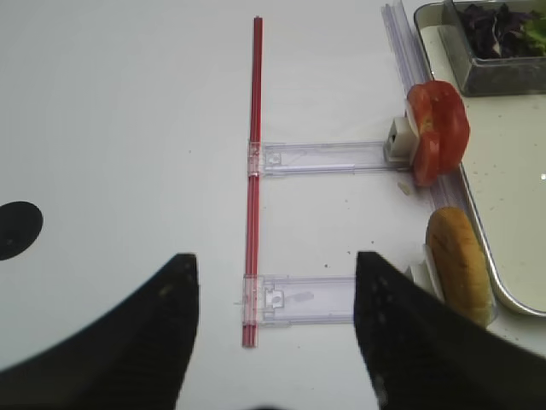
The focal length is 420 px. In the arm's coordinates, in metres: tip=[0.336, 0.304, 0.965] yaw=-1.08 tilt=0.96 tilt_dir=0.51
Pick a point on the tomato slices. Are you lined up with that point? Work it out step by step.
Tomato slices: pixel (438, 133)
Spot straight below the gripper: (279, 389)
Error right in the image ≈ 0.132 m
Error up in the image ≈ 0.179 m
Image right, in the arm's axes = (cos(yaw), sin(yaw)) = (cos(-1.08), sin(-1.08)) = (0.471, -0.882)
Image up, in the arm's axes = (-sin(yaw), cos(yaw)) = (0.882, 0.471)
Move = error right × image right + error up × image up = 0.132 × (0.471, -0.882) + 0.179 × (0.882, 0.471) = (0.220, -0.032) m
Goal = tip + move = (0.336, 0.304) + (0.220, -0.032) = (0.556, 0.272) m
Distance to move = √(0.220² + (-0.032)²) = 0.222 m
Lined up (within 0.02 m)? 0.222 ≥ 0.02, so no
